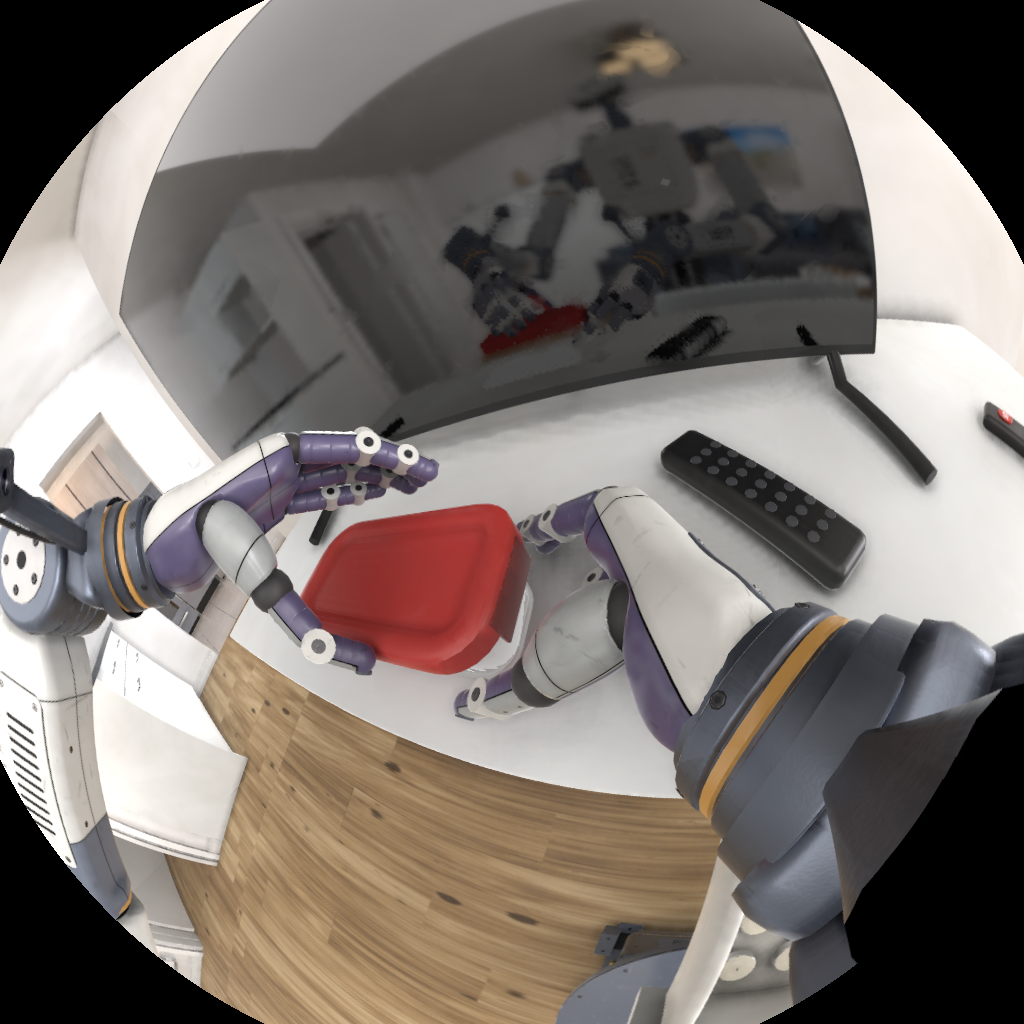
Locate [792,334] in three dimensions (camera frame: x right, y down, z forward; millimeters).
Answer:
(241, -153, 197)

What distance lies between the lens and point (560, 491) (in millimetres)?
280

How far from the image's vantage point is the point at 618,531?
4.35 inches

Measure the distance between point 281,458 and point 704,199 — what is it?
0.326 meters

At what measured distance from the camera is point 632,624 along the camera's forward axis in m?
0.081

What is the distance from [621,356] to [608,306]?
0.048m

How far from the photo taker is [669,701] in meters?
0.063

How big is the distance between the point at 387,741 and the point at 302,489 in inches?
45.61

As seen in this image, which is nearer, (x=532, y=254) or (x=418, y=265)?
(x=532, y=254)

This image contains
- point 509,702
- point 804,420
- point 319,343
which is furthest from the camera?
point 319,343

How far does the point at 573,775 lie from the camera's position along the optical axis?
0.132 metres

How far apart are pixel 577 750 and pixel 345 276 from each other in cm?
42.4

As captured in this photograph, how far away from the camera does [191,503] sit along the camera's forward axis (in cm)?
11.0

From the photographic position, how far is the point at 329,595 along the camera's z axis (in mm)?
207

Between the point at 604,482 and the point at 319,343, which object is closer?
the point at 604,482

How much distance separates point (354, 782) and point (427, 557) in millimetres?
1267

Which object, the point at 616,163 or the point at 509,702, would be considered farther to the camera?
the point at 616,163

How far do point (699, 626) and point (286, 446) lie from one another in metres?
0.187

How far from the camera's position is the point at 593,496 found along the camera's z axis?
0.148 metres

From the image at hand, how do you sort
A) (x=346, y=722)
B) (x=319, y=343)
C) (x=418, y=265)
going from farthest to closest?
(x=346, y=722) > (x=319, y=343) > (x=418, y=265)

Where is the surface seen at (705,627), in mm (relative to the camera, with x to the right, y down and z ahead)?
(43, 26, 65)

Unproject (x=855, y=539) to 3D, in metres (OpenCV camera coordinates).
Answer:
(0.184, 0.015, 0.117)

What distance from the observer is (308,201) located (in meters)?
0.192
